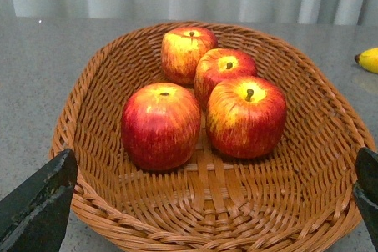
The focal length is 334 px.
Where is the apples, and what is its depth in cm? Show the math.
Location: (245, 116)
Opposite edges: (246, 76), (246, 159)
Span in pixels = 159 - 76 = 83 px
Physical span ≈ 7.2 cm
Depth = focal length * physical span / span in pixels = 334 * 7.2 / 83 = 29.0 cm
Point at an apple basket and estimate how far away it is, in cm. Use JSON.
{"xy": [214, 247], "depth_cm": 16.5}
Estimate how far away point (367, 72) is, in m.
0.49
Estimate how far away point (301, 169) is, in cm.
28.3
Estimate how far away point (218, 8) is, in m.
0.70
